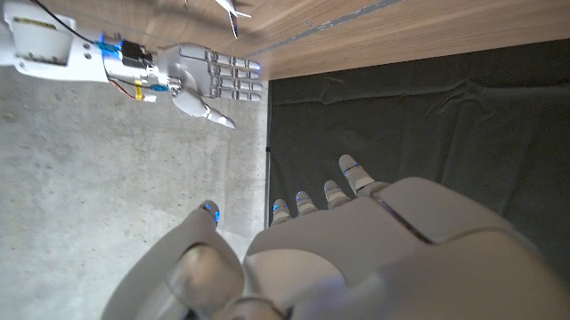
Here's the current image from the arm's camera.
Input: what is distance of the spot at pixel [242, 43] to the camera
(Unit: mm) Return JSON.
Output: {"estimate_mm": 526}
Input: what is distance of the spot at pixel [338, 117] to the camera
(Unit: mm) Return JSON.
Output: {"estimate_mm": 682}
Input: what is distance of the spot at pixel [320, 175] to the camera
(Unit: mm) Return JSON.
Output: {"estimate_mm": 769}
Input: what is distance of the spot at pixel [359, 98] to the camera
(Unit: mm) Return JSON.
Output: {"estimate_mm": 615}
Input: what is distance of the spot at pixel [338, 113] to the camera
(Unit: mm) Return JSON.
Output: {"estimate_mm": 682}
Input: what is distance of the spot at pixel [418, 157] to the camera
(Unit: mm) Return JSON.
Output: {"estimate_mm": 488}
